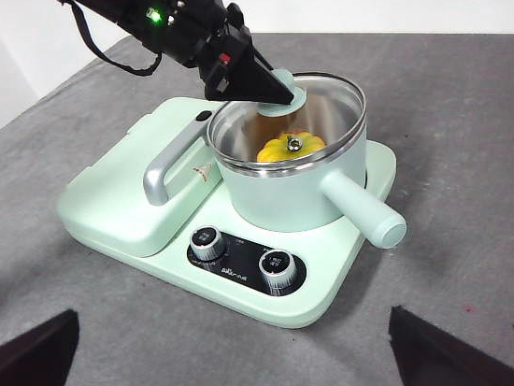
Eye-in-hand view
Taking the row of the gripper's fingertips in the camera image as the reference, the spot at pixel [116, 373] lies below it.
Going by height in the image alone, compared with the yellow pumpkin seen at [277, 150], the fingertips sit lower.
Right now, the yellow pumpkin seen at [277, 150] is 13.4 in from the gripper tips.
